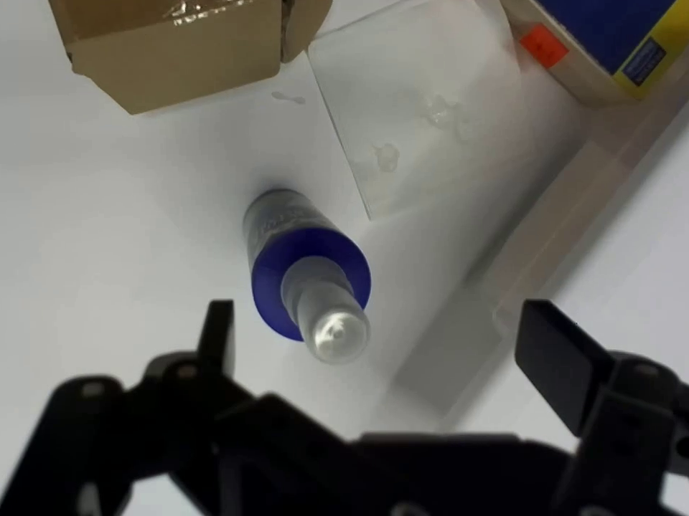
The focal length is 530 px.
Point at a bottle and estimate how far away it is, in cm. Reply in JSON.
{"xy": [308, 262], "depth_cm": 21.2}
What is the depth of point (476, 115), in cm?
35.1
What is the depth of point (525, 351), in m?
0.155
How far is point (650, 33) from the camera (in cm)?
30.7
